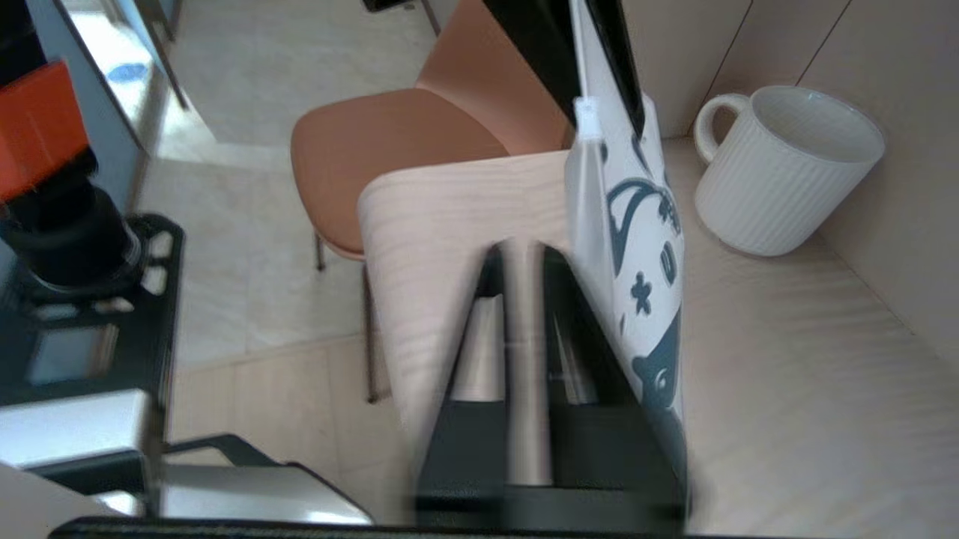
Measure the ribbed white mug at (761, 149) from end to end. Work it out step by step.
Actual size ≈ 12.3 cm
Edge pixels: (708, 101), (831, 212)
Size in the image = √((831 - 708)² + (212 - 101)²) = 166 px
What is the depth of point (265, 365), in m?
1.097
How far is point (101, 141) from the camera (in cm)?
126.1
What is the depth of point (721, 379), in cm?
29.8
